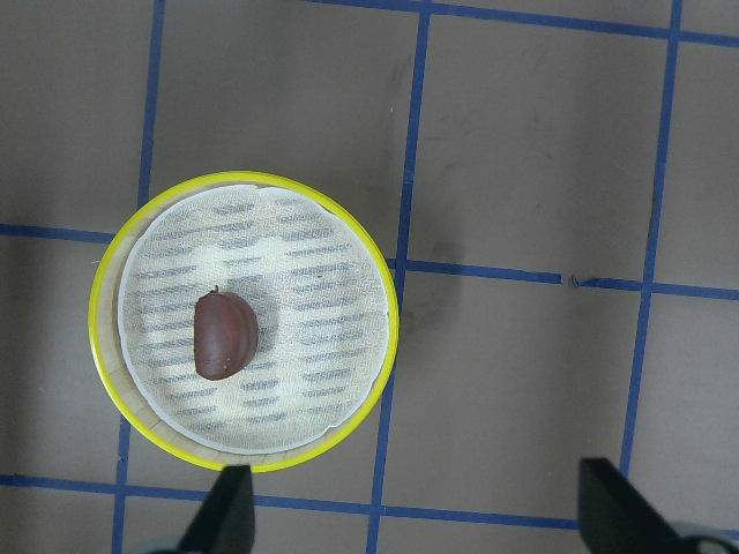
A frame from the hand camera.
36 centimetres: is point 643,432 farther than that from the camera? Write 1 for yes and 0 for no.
1
